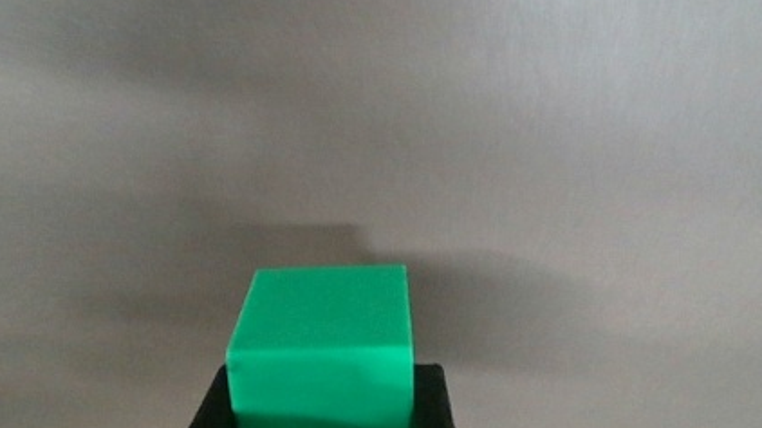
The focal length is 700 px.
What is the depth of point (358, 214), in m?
0.188
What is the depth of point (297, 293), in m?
0.154
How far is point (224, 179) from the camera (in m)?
0.187
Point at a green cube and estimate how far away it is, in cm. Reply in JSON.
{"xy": [322, 342], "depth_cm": 13.3}
